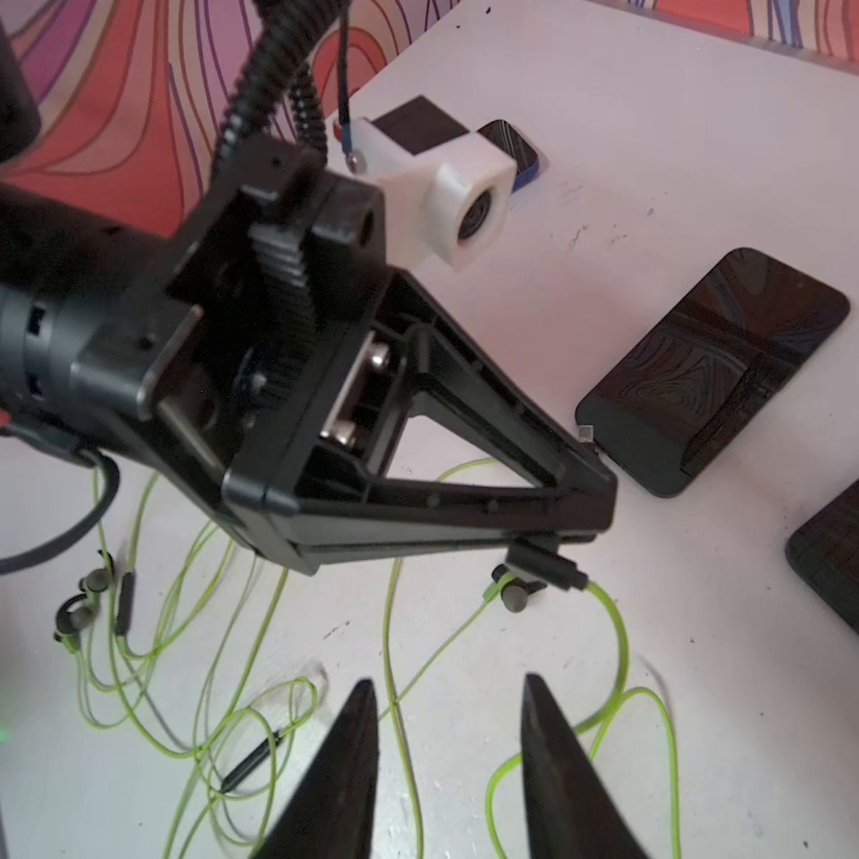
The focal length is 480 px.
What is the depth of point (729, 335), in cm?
27.7
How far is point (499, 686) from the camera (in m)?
0.242
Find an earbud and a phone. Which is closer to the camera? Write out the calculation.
Earbud: pixel (512, 599), depth ≈ 24.2 cm
Phone: pixel (709, 374), depth ≈ 27.2 cm
Comparison: 24.2 < 27.2
Closer: earbud
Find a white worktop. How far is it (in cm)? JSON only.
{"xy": [831, 148], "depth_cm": 31.8}
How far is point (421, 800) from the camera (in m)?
0.230
